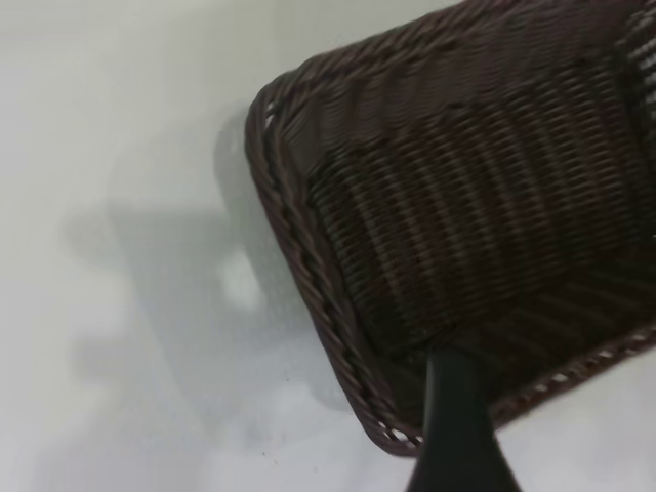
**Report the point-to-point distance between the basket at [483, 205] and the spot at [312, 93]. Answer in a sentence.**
The 3D distance between the basket at [483, 205] and the spot at [312, 93] comes to 6.4 in.

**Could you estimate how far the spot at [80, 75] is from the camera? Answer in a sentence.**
In camera coordinates, the spot at [80, 75] has a depth of 14.4 in.

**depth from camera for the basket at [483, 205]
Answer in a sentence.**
Judging by eye, the basket at [483, 205] is 15.9 in from the camera.

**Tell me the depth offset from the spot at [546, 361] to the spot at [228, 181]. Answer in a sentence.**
Seen from the camera, the spot at [228, 181] lies further off than the spot at [546, 361] by about 2.5 in.

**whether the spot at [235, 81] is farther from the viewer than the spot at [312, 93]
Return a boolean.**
True

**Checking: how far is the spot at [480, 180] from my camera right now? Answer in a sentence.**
Along the camera's viewing axis, the spot at [480, 180] is 15.9 in out.

